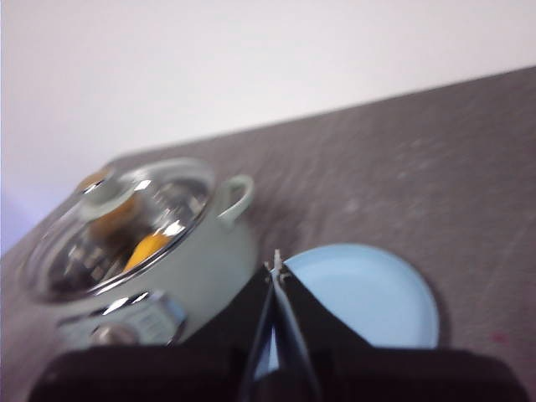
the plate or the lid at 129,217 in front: The plate
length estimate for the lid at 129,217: 22.7 cm
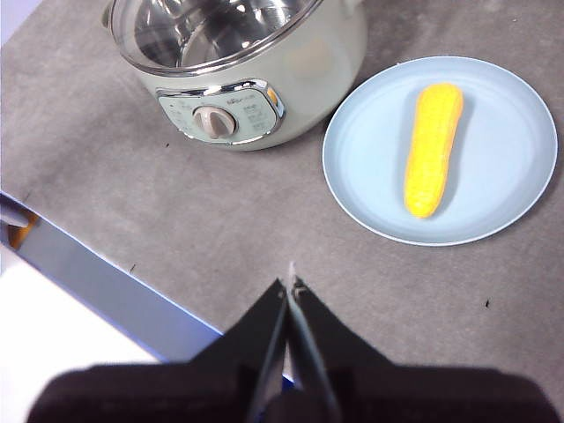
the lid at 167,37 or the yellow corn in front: The yellow corn
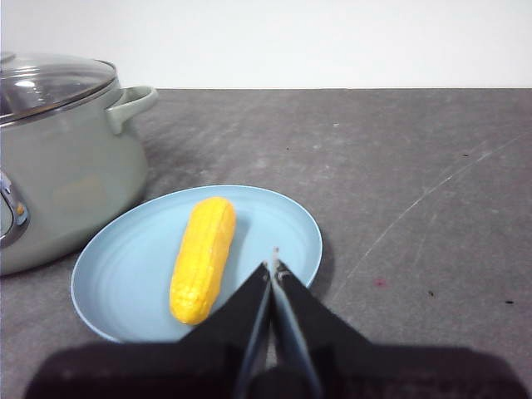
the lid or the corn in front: The corn
